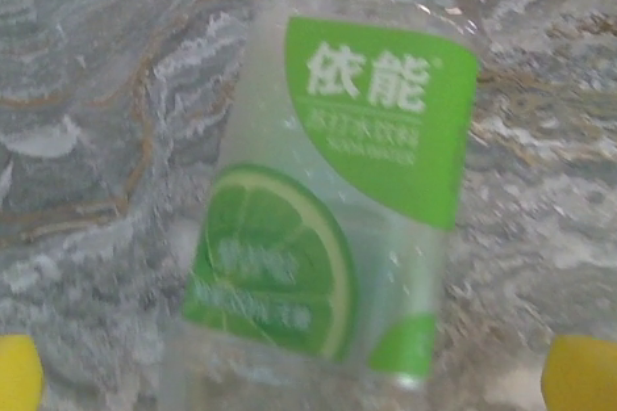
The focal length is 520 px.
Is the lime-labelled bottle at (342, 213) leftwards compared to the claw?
no
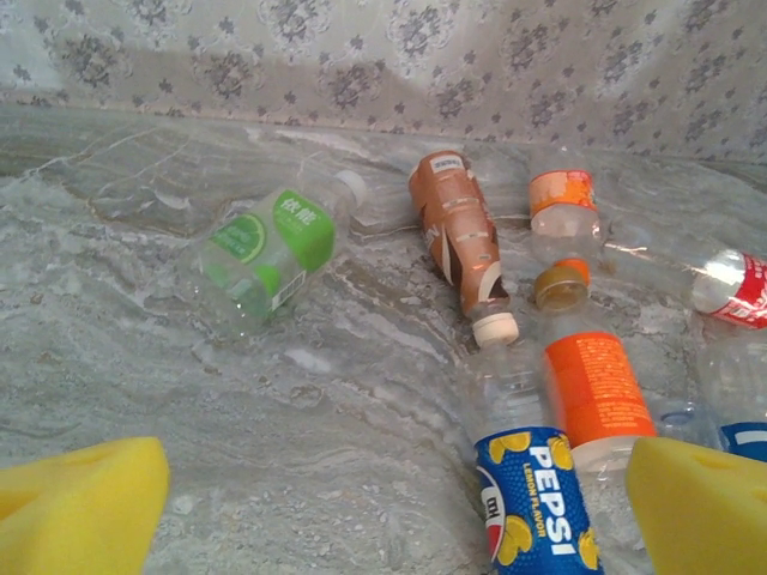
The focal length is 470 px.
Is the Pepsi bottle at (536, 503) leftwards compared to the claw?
no
